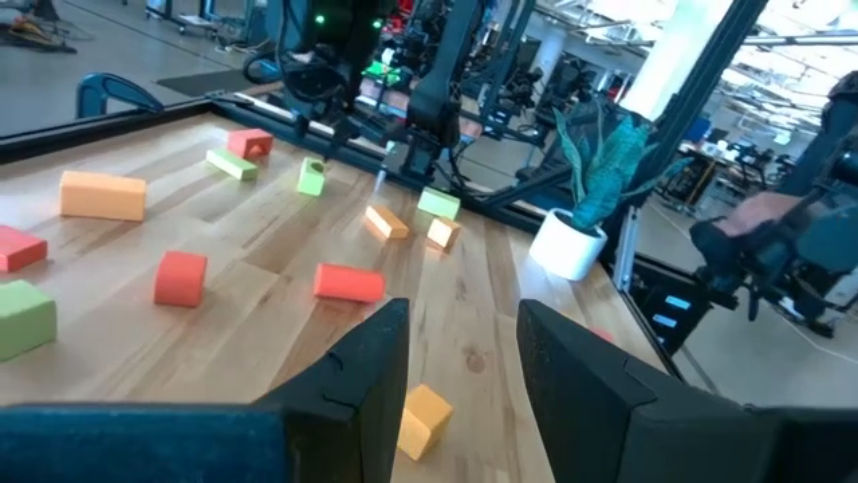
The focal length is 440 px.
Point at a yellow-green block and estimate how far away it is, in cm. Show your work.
Pixel: (28, 307)
Opposite edges: (28, 283), (28, 349)
Apparent size = 349 - 283 = 66 px
True size ≈ 3.9 cm
Depth = focal length * true size / apparent size = 440 * 3.9 / 66 = 26.0 cm
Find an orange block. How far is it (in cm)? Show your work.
Pixel: (180, 277)
Opposite edges: (176, 304), (183, 253)
Apparent size = sqrt((183 - 176)^2 + (304 - 253)^2) = 51 px
True size ≈ 4.0 cm
Depth = focal length * true size / apparent size = 440 * 4.0 / 51 = 34.5 cm
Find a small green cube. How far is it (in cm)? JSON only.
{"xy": [311, 181], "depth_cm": 59.2}
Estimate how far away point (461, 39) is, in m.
0.65
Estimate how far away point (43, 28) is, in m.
3.60
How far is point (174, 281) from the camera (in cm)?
31.8
